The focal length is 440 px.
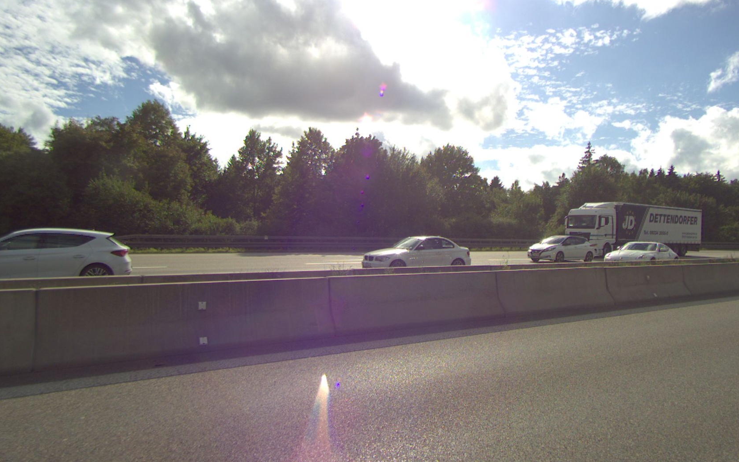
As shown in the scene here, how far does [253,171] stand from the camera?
53865 mm

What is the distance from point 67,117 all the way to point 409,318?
34.7 m

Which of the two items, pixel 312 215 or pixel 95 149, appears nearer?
pixel 95 149

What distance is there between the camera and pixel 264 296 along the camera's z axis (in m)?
5.93

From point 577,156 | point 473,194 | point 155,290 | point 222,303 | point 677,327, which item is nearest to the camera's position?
point 155,290

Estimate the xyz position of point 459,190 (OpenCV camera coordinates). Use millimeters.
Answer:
(12434, -5467, 60773)

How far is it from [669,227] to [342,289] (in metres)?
40.4

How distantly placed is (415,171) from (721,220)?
58432 millimetres

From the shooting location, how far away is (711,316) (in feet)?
27.6

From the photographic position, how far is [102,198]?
28779mm

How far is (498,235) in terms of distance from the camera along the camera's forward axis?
164 feet

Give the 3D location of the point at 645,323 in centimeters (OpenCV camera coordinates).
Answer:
(477, 153, 768)

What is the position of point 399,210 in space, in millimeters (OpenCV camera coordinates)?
(3056, -1972, 44261)

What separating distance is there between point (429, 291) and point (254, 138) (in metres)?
49.9

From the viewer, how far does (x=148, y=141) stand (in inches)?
1711

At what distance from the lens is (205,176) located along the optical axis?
4755cm

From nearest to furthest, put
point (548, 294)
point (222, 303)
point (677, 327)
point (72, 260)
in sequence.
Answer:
point (222, 303)
point (677, 327)
point (548, 294)
point (72, 260)

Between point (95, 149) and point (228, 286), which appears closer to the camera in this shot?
point (228, 286)

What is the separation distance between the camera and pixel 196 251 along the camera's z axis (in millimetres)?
24816

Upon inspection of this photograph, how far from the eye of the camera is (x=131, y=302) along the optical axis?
5.01 m

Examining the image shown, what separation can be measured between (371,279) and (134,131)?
36.3 metres

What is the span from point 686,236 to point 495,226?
55.1 feet

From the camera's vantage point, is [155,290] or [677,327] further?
[677,327]
